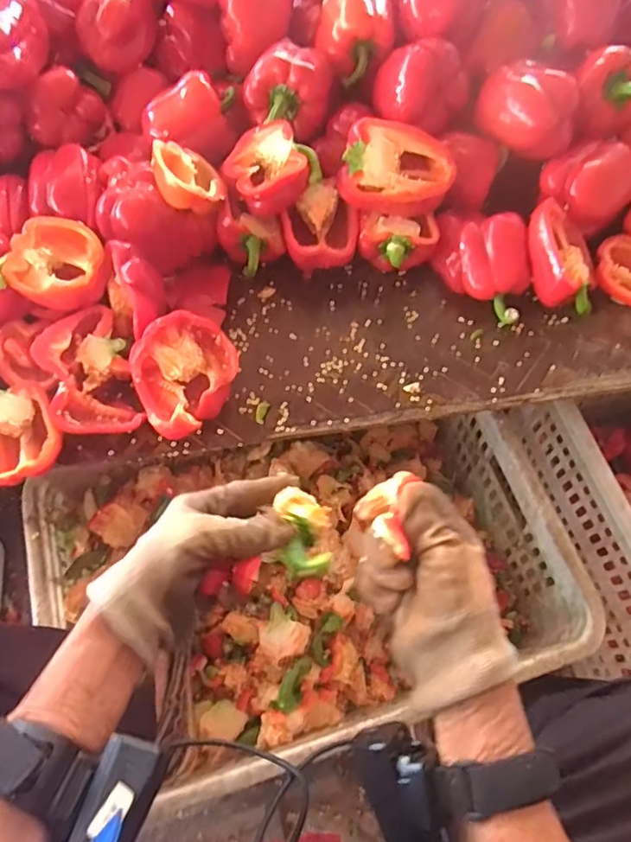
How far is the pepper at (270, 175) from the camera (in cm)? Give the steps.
Edge pixels: (245, 132), (293, 203)
Real span: about 8.8 cm
Apparent span = sqrt((293 - 245)^2 + (203 - 132)^2) = 86 px
Focal length: about 550 px
Distance from the camera = focal length * real span / apparent span = 550 * 8.8 / 86 = 56.3 cm
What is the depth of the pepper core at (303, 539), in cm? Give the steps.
Edge pixels: (298, 487), (309, 576)
Real span: about 6.4 cm
Apparent span = sqrt((309 - 298)^2 + (576 - 487)^2) = 90 px
Distance from the camera = focal length * real span / apparent span = 550 * 6.4 / 90 = 39.1 cm
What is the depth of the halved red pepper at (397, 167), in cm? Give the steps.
Edge pixels: (338, 174), (456, 174)
Real span: about 12.0 cm
Apparent span = 456 - 338 = 118 px
Distance from the camera = focal length * real span / apparent span = 550 * 12.0 / 118 = 55.9 cm
